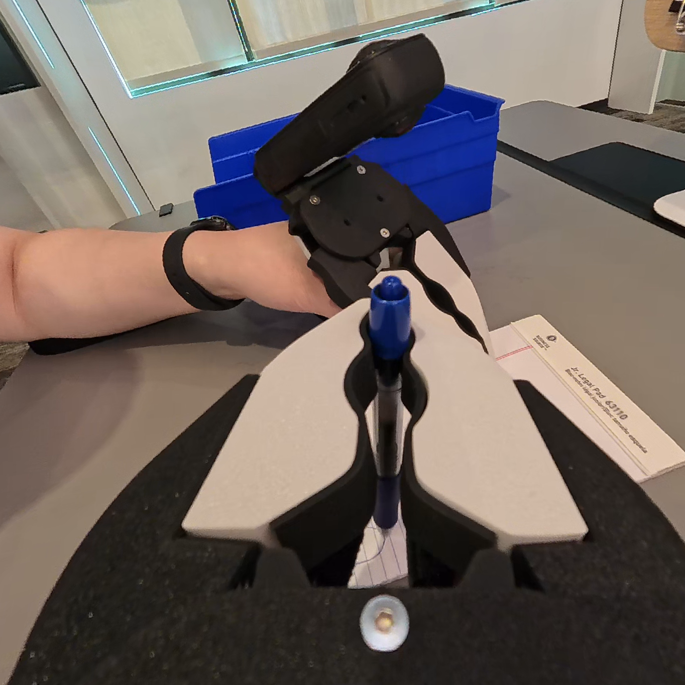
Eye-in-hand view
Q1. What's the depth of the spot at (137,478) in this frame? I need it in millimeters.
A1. 74

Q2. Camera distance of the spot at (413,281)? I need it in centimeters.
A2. 22.7

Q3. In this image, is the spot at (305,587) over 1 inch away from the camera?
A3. Yep.

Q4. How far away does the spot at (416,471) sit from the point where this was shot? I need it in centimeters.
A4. 7.1

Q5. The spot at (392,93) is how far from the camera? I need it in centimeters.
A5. 15.3

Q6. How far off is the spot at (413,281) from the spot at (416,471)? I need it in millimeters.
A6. 170

